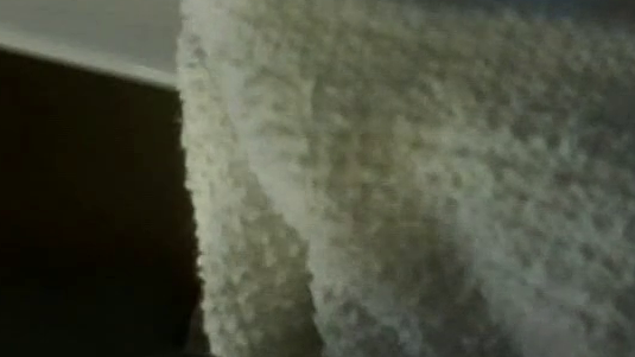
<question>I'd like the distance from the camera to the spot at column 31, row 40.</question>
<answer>418 mm or so.</answer>
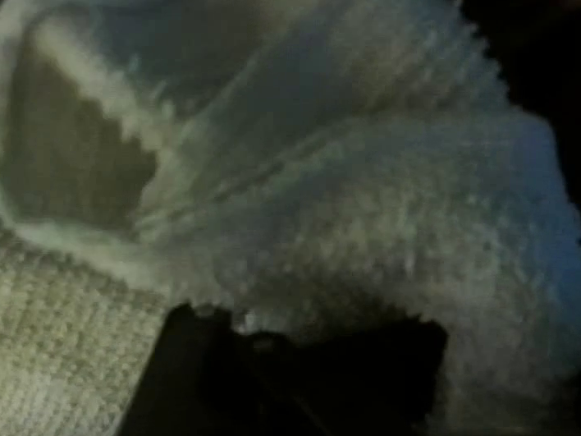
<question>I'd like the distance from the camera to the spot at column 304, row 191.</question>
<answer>124 mm or so.</answer>
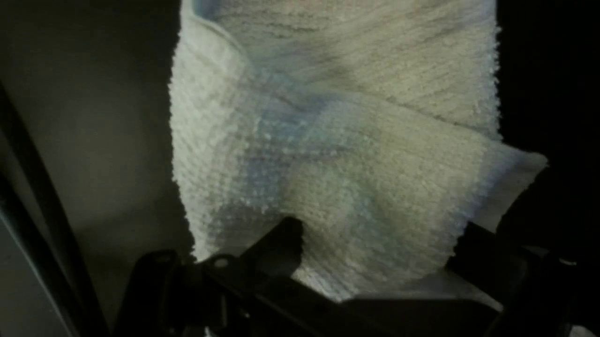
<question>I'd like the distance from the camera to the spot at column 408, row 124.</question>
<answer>135 mm or so.</answer>
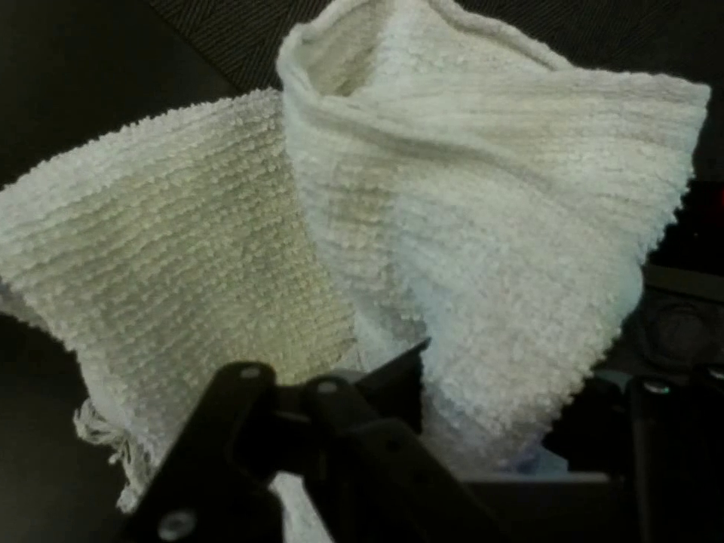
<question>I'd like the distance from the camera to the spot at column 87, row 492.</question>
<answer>221 mm or so.</answer>
